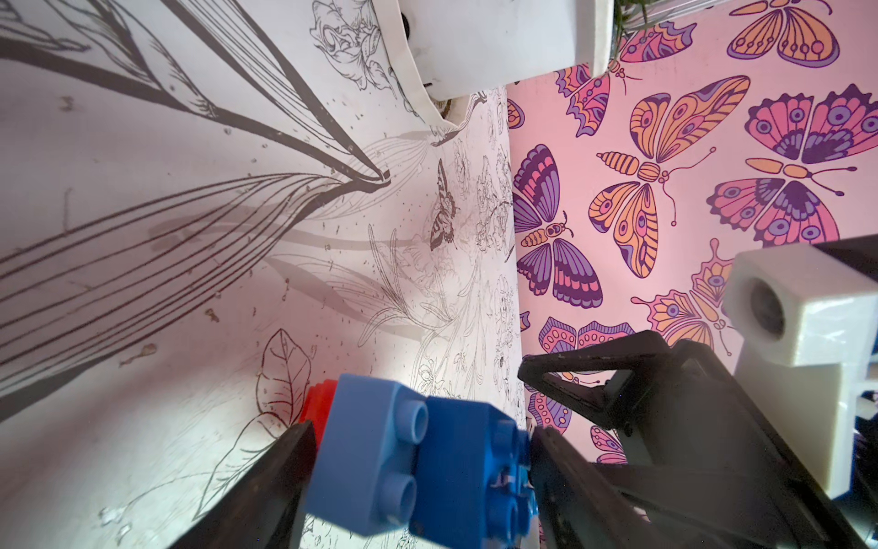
whats the distance to the small blue brick at (364,487) from the gripper fingers
Give it in cm. Digits only.
Answer: 2.7
